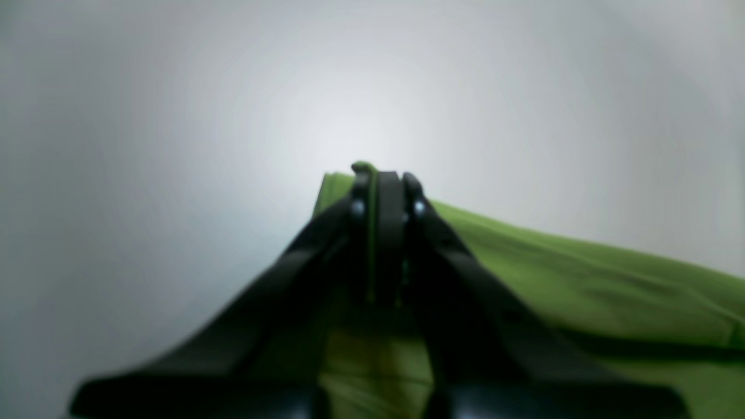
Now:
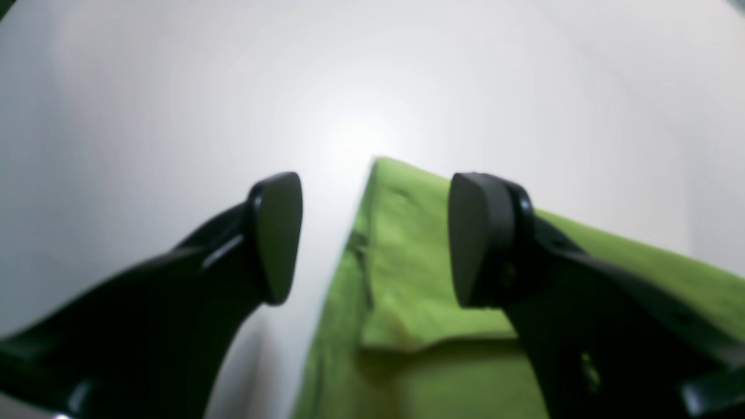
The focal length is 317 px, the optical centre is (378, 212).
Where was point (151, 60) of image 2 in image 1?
out of view
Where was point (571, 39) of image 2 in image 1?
[583, 17]
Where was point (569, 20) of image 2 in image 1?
out of view
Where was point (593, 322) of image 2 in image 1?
on the gripper
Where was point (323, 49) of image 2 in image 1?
[236, 60]
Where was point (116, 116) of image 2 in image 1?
out of view
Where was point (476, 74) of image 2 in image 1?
[454, 77]
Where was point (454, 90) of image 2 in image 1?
[425, 104]
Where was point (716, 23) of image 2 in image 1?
out of view
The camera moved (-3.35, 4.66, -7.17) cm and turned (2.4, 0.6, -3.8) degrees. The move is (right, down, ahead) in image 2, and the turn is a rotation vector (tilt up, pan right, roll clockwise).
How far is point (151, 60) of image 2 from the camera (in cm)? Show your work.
In image 1: out of view, so can't triangulate
Depth by eye ≈ 23.1 cm
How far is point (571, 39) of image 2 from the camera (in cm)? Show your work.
In image 1: (583, 17)
Lens distortion: small
Without the rotation = (583, 17) rotated by (-2.4, -0.6, 3.8) degrees = (585, 49)
Shift in x = 585 − 571 = 14 px
Pixels from centre = 585 − 378 = 207 px
Depth = (focal length × move right − pixels from centre × move ahead) / shift = (317 × (-3.35) − 207 × (-7.17)) / 14 = (-1061.95 − (-1484.19)) / 14 = 422.24 / 14 = 30.2 cm
